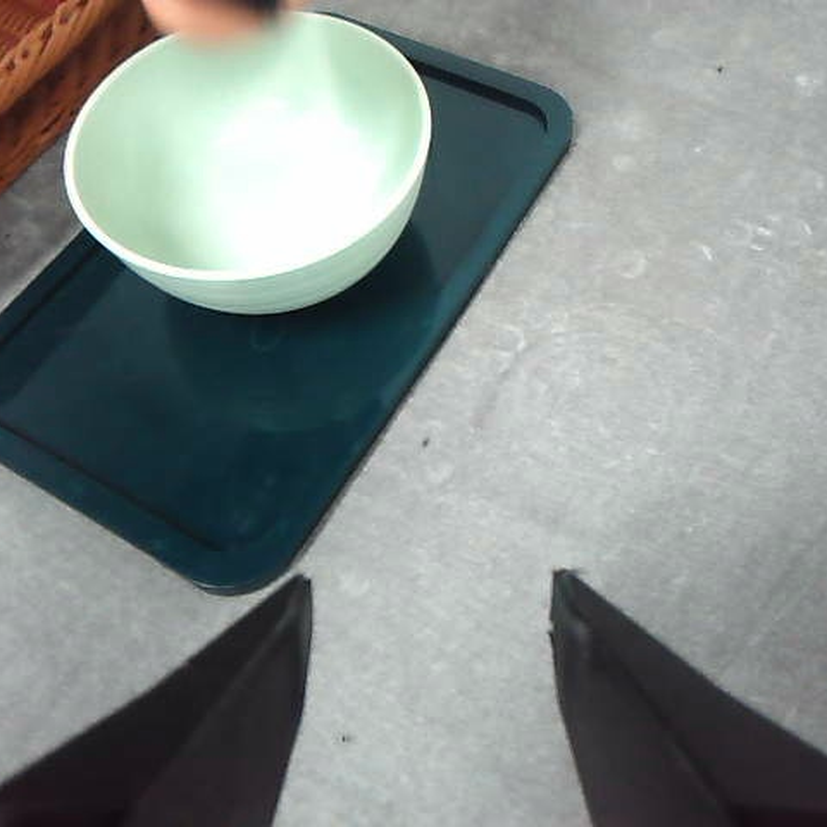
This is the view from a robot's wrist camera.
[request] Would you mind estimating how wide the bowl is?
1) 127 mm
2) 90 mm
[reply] 1
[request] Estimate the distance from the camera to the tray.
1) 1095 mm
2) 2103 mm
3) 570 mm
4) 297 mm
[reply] 4
